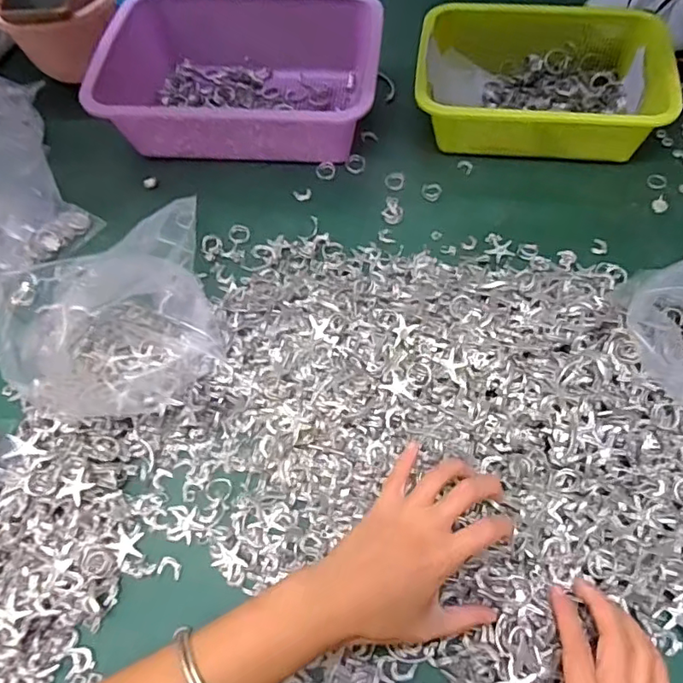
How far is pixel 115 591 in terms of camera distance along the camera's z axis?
1.312 ft

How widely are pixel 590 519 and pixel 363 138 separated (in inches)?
19.11

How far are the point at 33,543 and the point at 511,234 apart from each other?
512mm

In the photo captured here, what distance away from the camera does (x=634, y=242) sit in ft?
1.803

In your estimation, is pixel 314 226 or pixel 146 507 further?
pixel 314 226

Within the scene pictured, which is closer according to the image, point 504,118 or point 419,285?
point 419,285

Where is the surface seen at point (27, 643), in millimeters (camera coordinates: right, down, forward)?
(-218, 212, 373)

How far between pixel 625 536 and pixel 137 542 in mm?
369

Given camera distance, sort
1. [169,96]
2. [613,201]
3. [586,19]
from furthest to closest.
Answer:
[169,96] > [586,19] > [613,201]

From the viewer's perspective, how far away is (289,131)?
0.652 m

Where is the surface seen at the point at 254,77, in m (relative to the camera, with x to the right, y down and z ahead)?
(-0.102, -0.317, 0.731)

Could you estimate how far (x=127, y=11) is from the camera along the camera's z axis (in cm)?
69.7

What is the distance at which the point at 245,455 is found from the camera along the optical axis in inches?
17.89

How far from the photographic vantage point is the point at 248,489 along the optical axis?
43.6 cm

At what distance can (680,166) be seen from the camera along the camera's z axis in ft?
1.976

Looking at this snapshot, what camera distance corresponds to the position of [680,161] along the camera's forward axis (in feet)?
1.996

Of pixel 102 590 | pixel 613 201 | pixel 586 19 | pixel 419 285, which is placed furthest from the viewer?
pixel 586 19

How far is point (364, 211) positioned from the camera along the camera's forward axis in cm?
60.5

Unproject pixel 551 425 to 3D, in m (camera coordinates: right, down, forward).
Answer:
(0.158, 0.064, 0.392)

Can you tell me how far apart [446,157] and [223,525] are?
0.463 meters

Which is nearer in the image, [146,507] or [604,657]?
[604,657]

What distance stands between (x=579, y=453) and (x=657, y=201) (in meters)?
0.346

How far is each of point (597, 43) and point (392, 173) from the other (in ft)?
0.938
